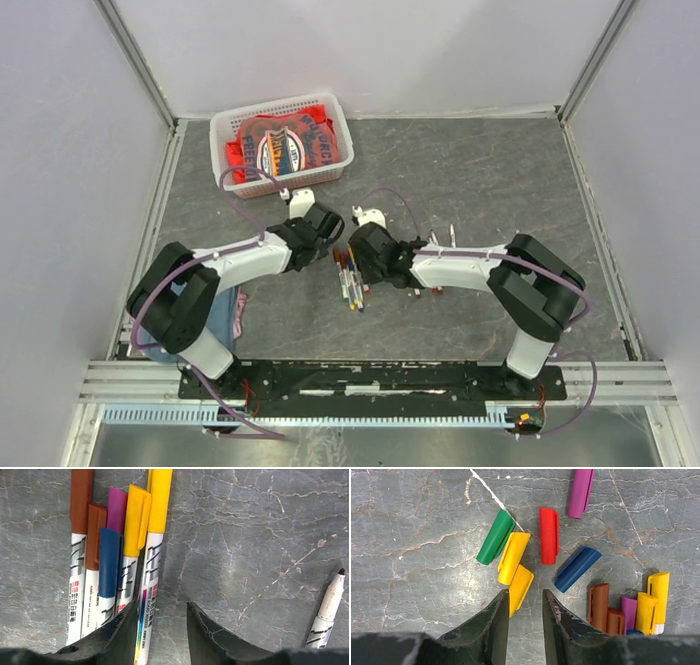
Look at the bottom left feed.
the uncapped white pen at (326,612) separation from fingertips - 102 mm.
